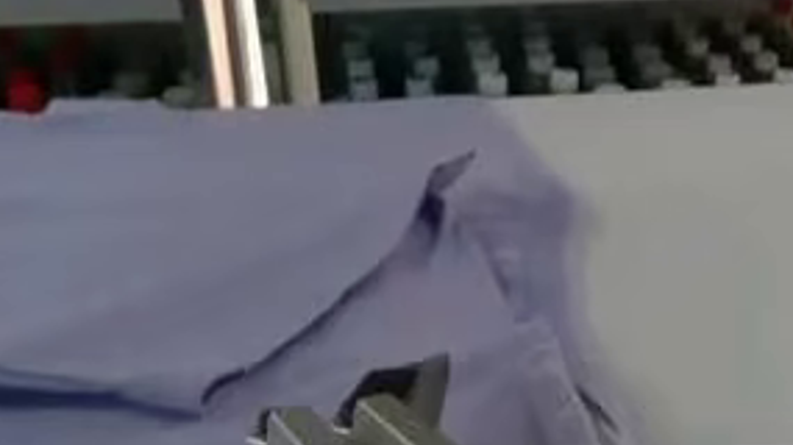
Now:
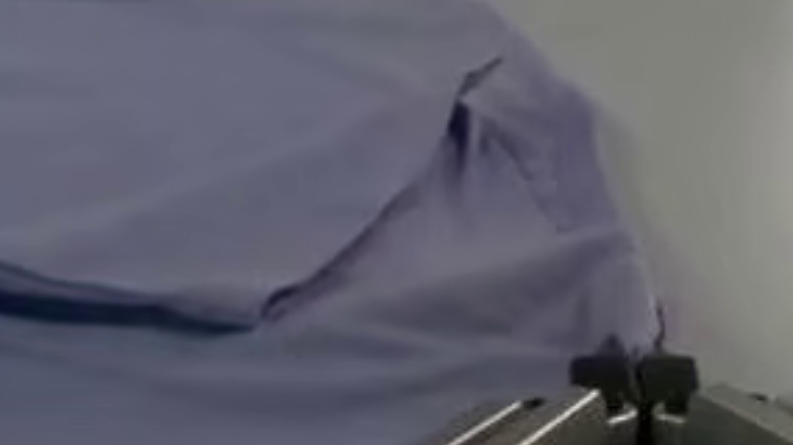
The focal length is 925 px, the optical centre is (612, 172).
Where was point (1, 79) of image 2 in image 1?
out of view
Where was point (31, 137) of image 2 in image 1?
out of view
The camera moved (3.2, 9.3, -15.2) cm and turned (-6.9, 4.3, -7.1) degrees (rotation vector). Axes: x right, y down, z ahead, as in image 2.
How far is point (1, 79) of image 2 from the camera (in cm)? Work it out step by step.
Match in image 1: out of view, so can't triangulate
Depth by eye ~ 33.1 cm
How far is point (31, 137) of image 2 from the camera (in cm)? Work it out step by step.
Match in image 1: out of view, so can't triangulate
Depth by eye ~ 30.7 cm
